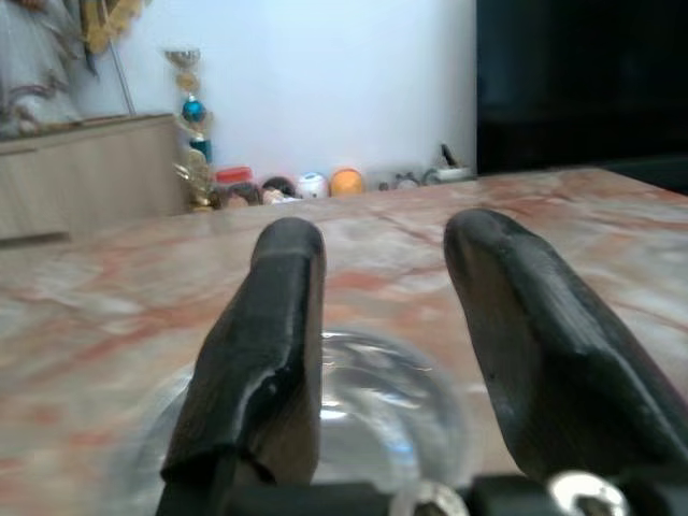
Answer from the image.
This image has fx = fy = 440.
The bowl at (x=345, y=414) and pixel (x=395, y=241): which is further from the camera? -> pixel (x=395, y=241)
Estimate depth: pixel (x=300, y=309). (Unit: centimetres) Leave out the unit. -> 6.5
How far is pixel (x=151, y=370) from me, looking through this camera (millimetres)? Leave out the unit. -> 335
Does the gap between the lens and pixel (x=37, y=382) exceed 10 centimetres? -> yes
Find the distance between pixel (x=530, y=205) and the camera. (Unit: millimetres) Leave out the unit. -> 604
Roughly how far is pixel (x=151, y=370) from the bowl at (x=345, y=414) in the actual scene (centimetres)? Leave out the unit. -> 16.8
